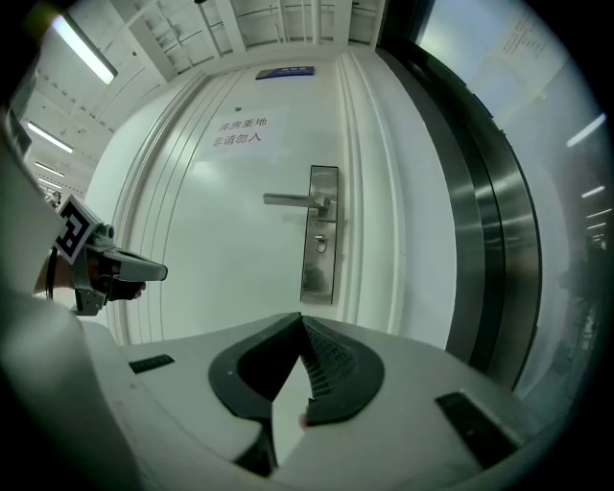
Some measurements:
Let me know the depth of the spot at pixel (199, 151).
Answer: Roughly 0.396 meters.
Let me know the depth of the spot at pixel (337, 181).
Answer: Roughly 0.344 meters.
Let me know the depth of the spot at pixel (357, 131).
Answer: Roughly 0.334 meters.
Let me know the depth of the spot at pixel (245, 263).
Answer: Roughly 0.325 meters.
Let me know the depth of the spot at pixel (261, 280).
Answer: Roughly 0.316 meters.
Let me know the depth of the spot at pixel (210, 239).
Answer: Roughly 0.339 meters.
